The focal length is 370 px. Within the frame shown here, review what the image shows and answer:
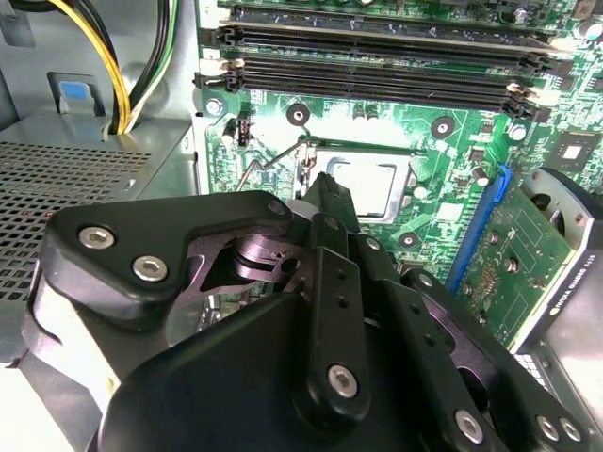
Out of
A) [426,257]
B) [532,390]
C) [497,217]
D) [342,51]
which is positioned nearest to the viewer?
[532,390]

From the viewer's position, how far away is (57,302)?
0.071m

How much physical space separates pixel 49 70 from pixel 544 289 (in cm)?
26.4

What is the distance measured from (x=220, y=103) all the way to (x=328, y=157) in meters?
0.062

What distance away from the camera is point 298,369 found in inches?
2.70

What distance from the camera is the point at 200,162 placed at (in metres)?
0.219

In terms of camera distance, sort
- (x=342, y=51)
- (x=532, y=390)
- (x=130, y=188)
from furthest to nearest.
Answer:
(x=342, y=51) → (x=130, y=188) → (x=532, y=390)

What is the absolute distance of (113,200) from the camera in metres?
0.142

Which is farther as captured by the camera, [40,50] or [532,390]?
[40,50]

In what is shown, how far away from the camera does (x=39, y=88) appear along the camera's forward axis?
0.653 ft

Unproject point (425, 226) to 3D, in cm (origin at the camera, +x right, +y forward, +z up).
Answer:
(7.7, 23.1, -0.2)

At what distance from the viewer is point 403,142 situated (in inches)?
7.84

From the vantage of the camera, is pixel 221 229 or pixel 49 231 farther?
pixel 221 229

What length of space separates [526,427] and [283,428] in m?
0.056

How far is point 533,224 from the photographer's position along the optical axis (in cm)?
17.1

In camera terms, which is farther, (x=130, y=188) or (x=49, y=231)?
(x=130, y=188)

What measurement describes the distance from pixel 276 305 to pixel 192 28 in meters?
0.152

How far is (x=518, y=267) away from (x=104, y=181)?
0.632 ft

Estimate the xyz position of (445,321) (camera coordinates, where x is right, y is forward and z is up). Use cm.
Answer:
(4.3, 11.0, -2.9)

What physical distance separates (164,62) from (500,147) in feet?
0.575

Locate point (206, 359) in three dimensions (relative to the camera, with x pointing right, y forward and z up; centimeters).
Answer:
(-1.6, 6.5, -2.4)

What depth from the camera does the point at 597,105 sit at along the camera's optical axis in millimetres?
182

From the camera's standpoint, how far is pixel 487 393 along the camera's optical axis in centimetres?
9.6
